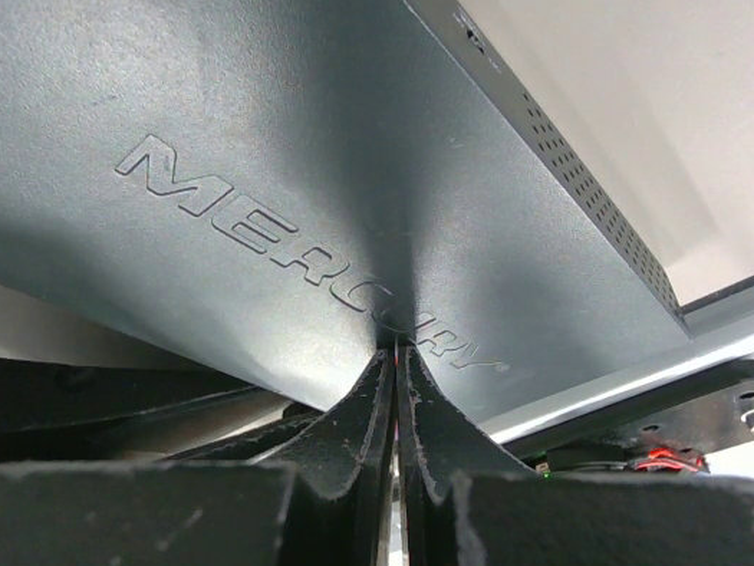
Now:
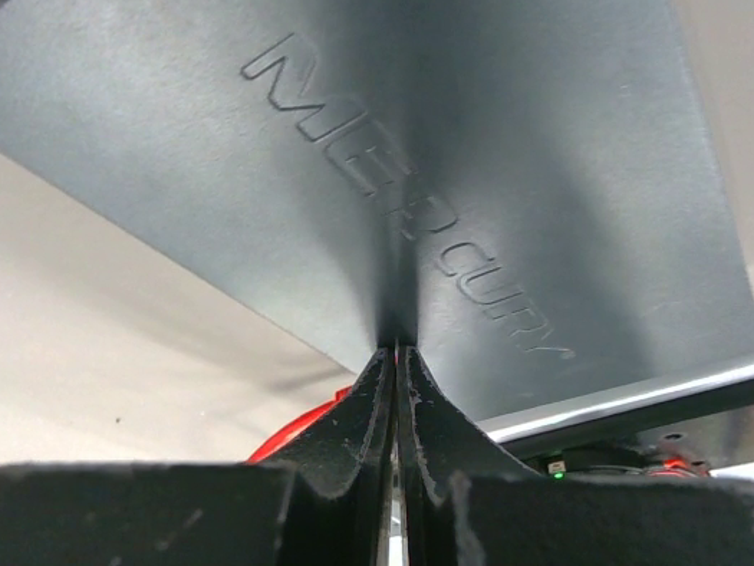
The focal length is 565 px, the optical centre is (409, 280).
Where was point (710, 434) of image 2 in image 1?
[686, 422]
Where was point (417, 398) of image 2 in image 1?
on the gripper
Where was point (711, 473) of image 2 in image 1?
[704, 460]
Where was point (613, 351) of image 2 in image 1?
[547, 359]
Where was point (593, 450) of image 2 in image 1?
[580, 447]
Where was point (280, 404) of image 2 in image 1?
hidden
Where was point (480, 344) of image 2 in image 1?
hidden
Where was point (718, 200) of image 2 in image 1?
[586, 221]
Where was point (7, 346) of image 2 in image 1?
hidden
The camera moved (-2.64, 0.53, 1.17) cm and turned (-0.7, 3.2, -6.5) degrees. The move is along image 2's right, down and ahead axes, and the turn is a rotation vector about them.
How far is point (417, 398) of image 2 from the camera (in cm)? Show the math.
Same point in image 1: it moves with the camera, so can't triangulate
Depth by eye ≈ 10.5 cm
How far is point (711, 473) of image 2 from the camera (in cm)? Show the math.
Same point in image 1: (704, 460)
Lens distortion: small
Corrected for the turn = (704, 460) rotated by (0.7, -3.2, 6.5) degrees = (643, 477)
Shift in x = 643 − 711 = -68 px
Pixels from centre = 643 − 409 = 234 px
Depth = (focal length × move right − pixels from centre × move ahead) ÷ shift = (565 × (-2.64) − 234 × 1.17) ÷ (-68) = (-1491.6 − 273.78) ÷ (-68) = -1765.38 ÷ (-68) = 26.0 cm
